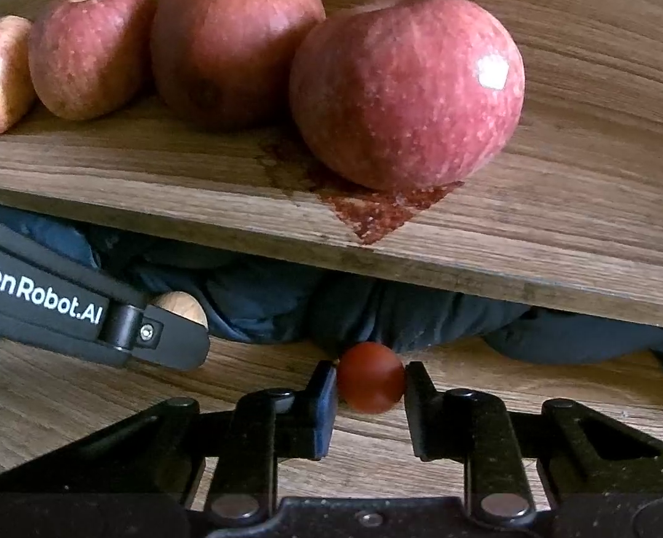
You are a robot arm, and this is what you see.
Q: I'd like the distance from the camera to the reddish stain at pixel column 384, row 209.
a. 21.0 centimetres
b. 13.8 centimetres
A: b. 13.8 centimetres
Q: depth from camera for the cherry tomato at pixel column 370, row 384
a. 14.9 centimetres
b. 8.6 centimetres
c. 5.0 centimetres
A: a. 14.9 centimetres
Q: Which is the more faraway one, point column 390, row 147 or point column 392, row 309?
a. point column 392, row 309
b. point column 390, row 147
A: a. point column 392, row 309
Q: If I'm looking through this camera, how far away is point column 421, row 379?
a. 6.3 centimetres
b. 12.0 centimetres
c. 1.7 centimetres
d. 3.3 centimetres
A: b. 12.0 centimetres
